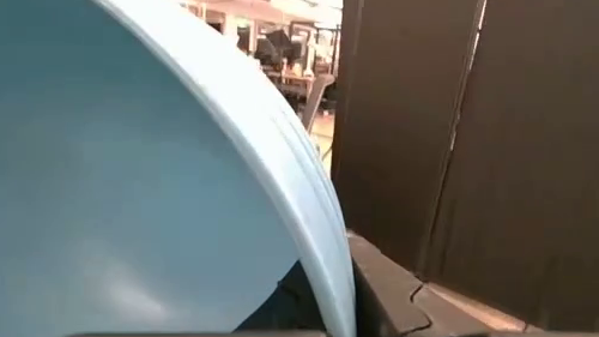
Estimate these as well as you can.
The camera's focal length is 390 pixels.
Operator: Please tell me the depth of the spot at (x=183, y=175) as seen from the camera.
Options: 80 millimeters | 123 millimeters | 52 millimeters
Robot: 123 millimeters
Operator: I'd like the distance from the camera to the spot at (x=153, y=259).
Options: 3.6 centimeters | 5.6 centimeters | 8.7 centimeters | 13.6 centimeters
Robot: 13.6 centimeters
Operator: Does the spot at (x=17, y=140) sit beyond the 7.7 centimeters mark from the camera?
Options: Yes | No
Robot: Yes
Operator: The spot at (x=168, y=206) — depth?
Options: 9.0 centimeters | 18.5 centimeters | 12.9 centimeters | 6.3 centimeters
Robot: 12.9 centimeters
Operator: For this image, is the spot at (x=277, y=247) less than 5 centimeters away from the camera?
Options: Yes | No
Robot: No
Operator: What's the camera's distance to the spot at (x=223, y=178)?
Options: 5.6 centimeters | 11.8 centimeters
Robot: 11.8 centimeters
